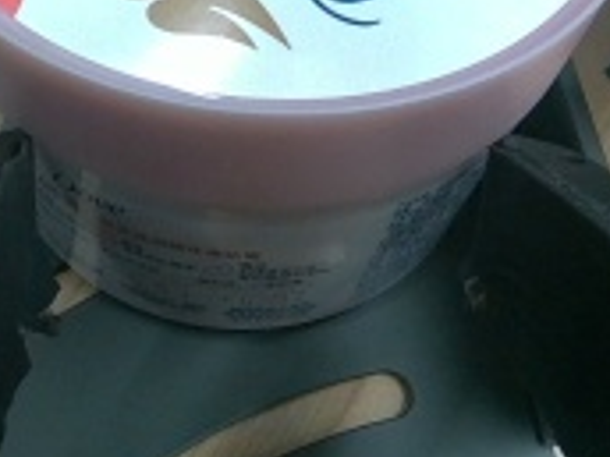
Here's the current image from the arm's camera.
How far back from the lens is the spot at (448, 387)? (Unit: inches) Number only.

5.5

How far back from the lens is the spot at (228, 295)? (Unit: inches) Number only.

4.7

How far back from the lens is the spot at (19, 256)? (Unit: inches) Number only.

3.3

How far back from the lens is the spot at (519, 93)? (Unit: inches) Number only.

3.7

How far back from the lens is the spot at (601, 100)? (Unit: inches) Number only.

6.9

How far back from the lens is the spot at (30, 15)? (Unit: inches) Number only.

3.1

